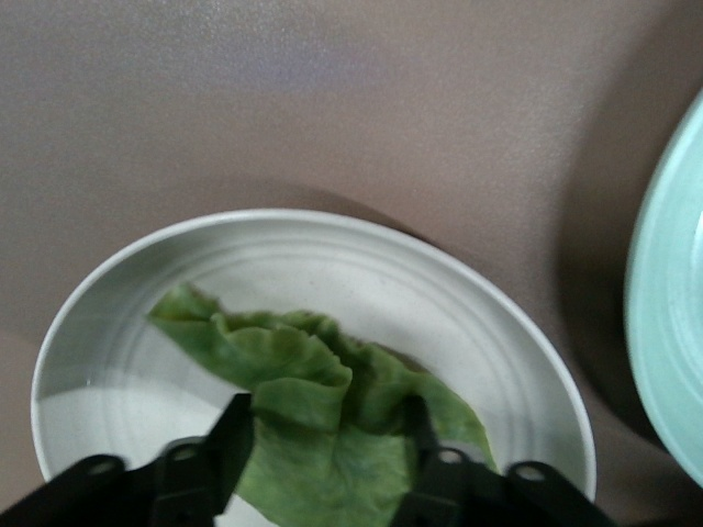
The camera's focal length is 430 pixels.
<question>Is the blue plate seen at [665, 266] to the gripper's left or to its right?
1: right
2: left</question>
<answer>1</answer>
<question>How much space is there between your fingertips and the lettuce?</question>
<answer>0.6 inches</answer>
